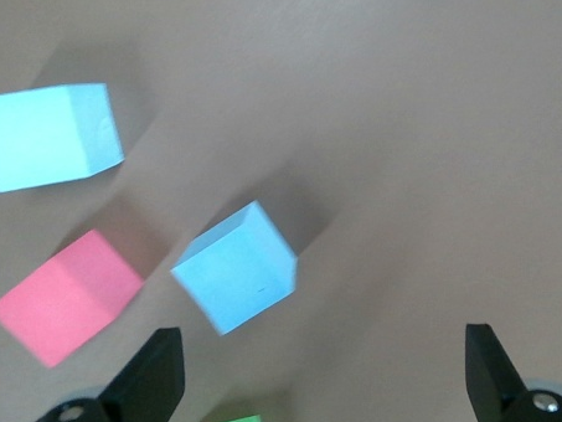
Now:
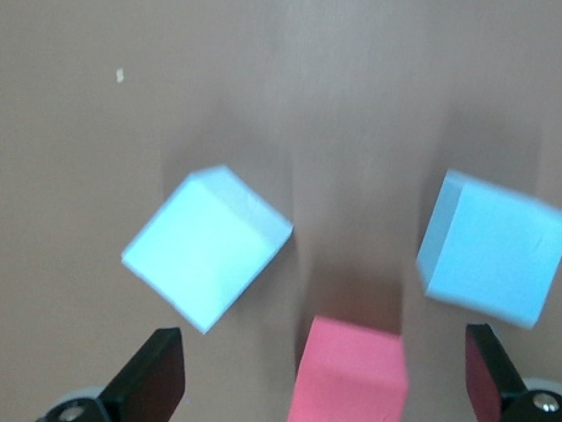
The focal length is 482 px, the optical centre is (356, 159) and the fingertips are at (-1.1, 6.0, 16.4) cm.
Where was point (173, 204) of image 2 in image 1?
[36, 94]
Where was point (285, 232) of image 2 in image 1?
[113, 161]
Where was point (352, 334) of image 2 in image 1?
[113, 257]
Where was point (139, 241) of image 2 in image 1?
out of view
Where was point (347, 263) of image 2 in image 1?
[142, 210]
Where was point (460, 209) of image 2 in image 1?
[230, 234]
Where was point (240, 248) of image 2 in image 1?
[64, 157]
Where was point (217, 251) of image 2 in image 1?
[47, 148]
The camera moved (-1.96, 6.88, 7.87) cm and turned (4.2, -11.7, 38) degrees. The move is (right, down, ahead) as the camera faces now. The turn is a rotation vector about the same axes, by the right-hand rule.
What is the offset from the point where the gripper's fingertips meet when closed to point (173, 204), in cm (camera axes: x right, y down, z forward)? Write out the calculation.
In image 1: (36, 94)
Lens distortion: small
Without the rotation = (36, 94) rotated by (-4.2, 11.7, -38) degrees = (190, 293)
Parallax in y = 293 - 204 = 89 px
Pixels from centre = 293 - 159 = 134 px
Depth = (focal length * move down - pixels from centre * move ahead) / parallax = (482 * 6.88 - 134 * 7.87) / 89 = (3316.16 - 1054.58) / 89 = 2261.58 / 89 = 25.4 cm
Right of the camera = (x - centre x) * depth / focal length = (173 - 356) * 25.4 / 482 = -9.6 cm
Down from the camera = (y - centre y) * depth / focal length = (204 - 159) * 25.4 / 482 = 2.4 cm
Offset = (right, down, depth) - fingertips = (-9.6, 2.4, 25.4) - (-1.1, 6.0, 16.4) = (-8.5, -3.6, 9.0) cm
Between the fingers? no
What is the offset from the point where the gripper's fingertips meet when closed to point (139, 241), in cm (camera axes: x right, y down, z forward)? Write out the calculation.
In image 1: out of view, so can't triangulate
Depth by eye ~ 25.3 cm
Right of the camera = (x - centre x) * depth / focal length = (139 - 356) * 25.3 / 482 = -11.4 cm
Down from the camera = (y - centre y) * depth / focal length = (241 - 159) * 25.3 / 482 = 4.3 cm
Offset = (right, down, depth) - fingertips = (-11.4, 4.3, 25.3) - (-1.1, 6.0, 16.4) = (-10.3, -1.7, 8.9) cm
Between the fingers? no
